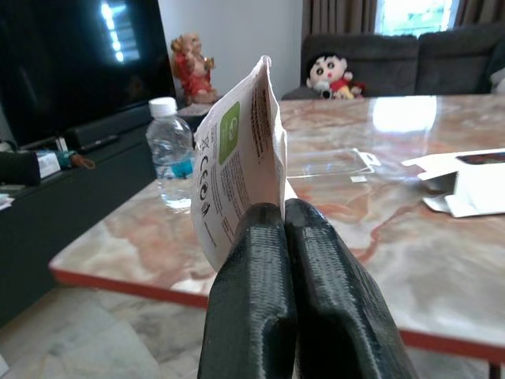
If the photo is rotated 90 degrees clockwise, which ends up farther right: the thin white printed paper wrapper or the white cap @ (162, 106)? the white cap
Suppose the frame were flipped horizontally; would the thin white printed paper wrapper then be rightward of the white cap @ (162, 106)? no
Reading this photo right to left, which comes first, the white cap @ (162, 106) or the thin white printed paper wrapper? the thin white printed paper wrapper
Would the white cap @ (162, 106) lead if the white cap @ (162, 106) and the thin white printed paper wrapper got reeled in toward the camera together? no
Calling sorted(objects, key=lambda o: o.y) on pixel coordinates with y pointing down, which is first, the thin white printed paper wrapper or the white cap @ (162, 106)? the white cap
